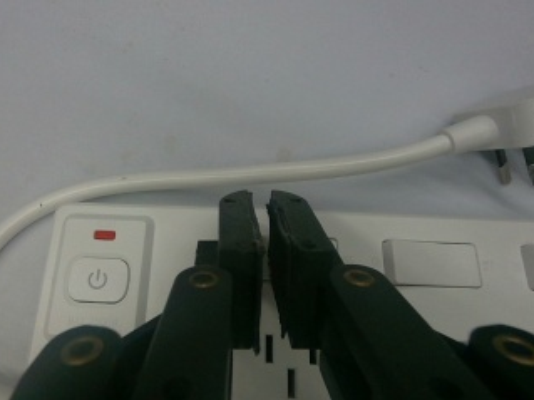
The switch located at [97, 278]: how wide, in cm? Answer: 1.8 centimeters
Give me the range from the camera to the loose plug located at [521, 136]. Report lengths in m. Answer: 0.123 meters
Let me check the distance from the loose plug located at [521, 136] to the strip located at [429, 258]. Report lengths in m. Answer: 0.056 meters
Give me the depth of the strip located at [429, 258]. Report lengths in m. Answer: 0.113 meters
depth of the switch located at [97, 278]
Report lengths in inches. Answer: 4.3 inches
